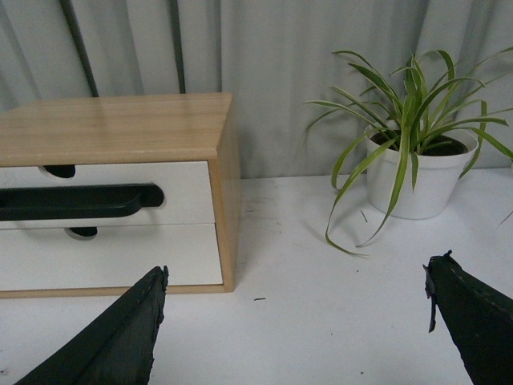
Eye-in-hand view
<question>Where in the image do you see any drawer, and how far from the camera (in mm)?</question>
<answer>(184, 193), 348 mm</answer>
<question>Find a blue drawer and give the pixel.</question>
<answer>No blue drawer in this image.</answer>
